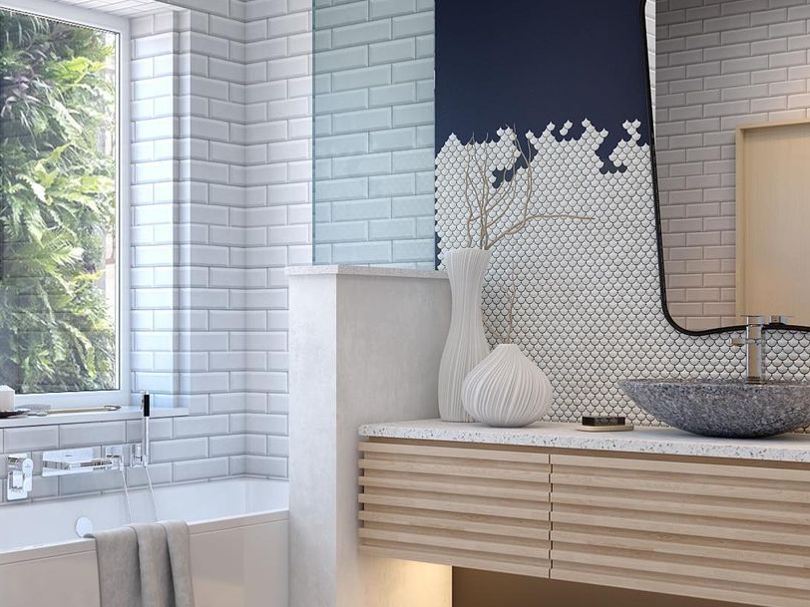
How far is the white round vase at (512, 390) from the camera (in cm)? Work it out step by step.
Opposite edges: (461, 388), (552, 388)
Real size ≈ 29.6 cm
Size in pixels = 552 - 461 = 91 px
Focal length ≈ 1230 px
Distance = focal length · real size / size in pixels = 1230 · 29.6 / 91 = 400.1 cm
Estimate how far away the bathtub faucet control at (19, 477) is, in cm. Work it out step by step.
Opposite edges: (19, 453), (18, 501)
Real size ≈ 16.9 cm
Size in pixels = √((19 - 18)² + (501 - 453)²) = 48 px
Distance = focal length · real size / size in pixels = 1230 · 16.9 / 48 = 433.1 cm
